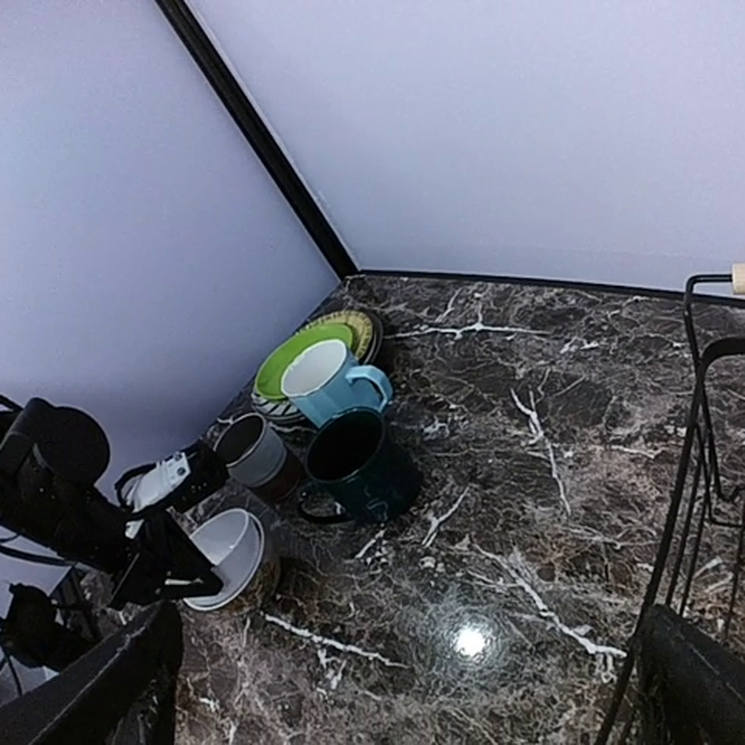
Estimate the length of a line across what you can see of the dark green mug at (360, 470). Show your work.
Real span ≈ 10.9 cm
Endpoints: (360, 408), (360, 520)
Span in the image = 520 − 408 = 112 px
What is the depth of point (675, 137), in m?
0.42
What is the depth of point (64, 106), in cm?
59.3
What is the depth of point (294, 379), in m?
0.57
